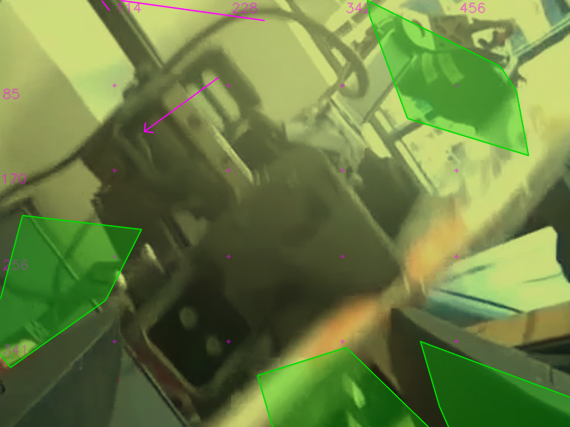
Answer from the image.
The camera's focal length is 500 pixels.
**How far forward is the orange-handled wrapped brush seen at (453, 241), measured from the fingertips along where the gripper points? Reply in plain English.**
The along-axis distance from the fingertips to the orange-handled wrapped brush seen at (453, 241) works out to 3.1 cm.

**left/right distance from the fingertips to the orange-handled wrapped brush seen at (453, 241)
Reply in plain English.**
The left/right gap between the gripper fingers and the orange-handled wrapped brush seen at (453, 241) measures 5.4 cm to the right.

